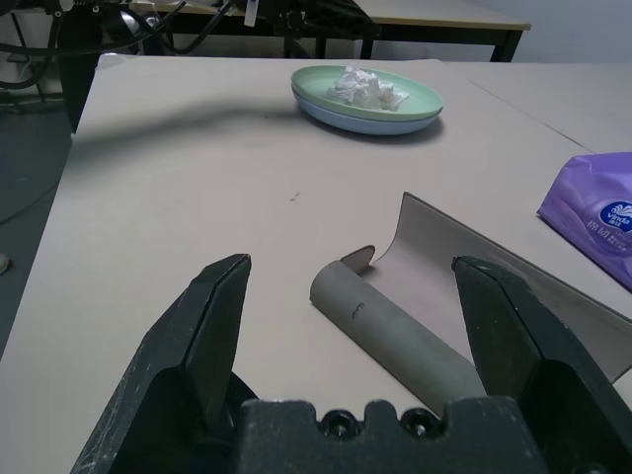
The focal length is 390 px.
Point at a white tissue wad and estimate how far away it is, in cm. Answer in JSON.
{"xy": [358, 88], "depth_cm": 42.2}
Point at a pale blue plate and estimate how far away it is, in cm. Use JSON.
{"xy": [360, 125], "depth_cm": 42.5}
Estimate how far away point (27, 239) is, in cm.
145.4
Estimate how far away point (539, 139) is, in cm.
50.0
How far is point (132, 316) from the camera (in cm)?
21.7
